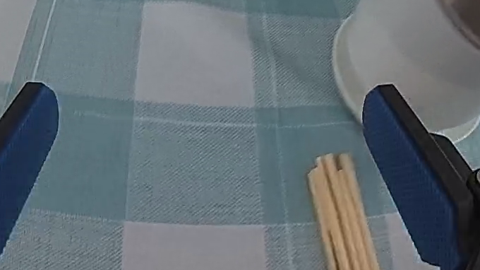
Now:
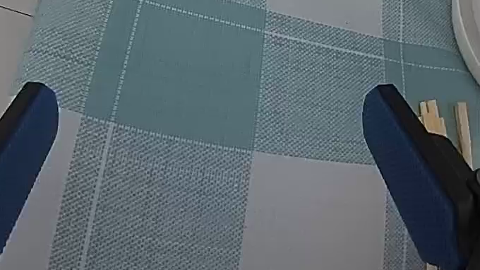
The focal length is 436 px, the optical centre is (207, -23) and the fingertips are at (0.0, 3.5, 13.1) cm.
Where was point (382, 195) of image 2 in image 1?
[261, 251]
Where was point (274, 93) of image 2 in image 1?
[143, 170]
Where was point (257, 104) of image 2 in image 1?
[127, 180]
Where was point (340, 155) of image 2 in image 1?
[210, 219]
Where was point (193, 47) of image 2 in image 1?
[70, 138]
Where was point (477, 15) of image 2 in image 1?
[353, 67]
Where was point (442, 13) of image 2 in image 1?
[324, 69]
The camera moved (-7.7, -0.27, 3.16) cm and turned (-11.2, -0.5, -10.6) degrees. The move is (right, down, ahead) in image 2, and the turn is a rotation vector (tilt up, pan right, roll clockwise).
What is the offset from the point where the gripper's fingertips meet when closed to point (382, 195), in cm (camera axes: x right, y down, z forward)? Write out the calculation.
Match in image 1: (261, 251)
Lens distortion: too large to triangulate
Depth by eye ≈ 17.7 cm
Right of the camera ≈ 8.3 cm
Down from the camera ≈ 10.4 cm
Offset = (right, down, depth) − fingertips = (8.3, 10.4, 17.7) − (0.0, 3.5, 13.1) = (8.3, 6.9, 4.6) cm
Between the fingers? no
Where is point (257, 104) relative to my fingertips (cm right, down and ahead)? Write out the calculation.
Match in image 1: (127, 180)
Lens distortion: too large to triangulate
Depth by eye ≈ 18.9 cm
Right of the camera ≈ 2.2 cm
Down from the camera ≈ 5.7 cm
Offset = (right, down, depth) − fingertips = (2.2, 5.7, 18.9) − (0.0, 3.5, 13.1) = (2.2, 2.2, 5.8) cm
Between the fingers? no
